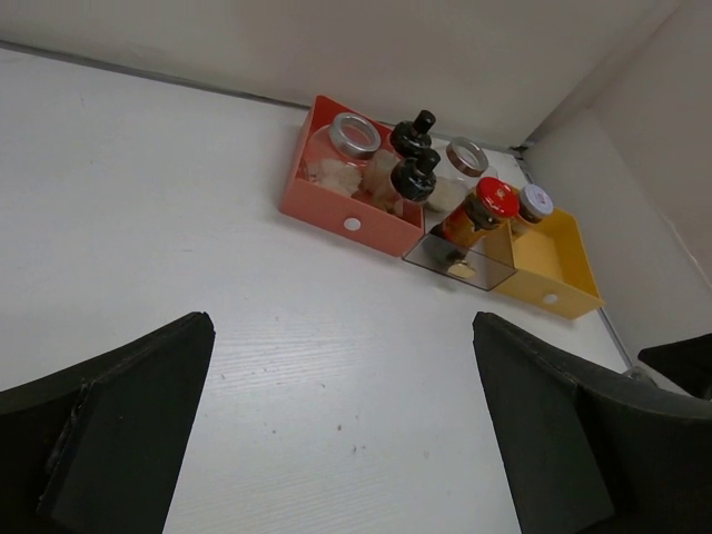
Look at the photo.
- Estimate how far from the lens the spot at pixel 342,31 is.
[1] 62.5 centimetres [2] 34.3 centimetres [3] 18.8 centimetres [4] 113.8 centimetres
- 1
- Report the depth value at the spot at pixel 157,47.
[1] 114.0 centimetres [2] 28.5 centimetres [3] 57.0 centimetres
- 3
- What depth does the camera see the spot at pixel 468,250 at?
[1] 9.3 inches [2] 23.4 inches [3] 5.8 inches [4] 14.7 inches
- 2
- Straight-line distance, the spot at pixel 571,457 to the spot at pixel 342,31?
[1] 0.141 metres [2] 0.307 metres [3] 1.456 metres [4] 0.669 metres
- 4
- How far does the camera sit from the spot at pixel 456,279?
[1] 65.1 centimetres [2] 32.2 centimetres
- 1
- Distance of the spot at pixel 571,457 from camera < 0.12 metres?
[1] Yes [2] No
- 1
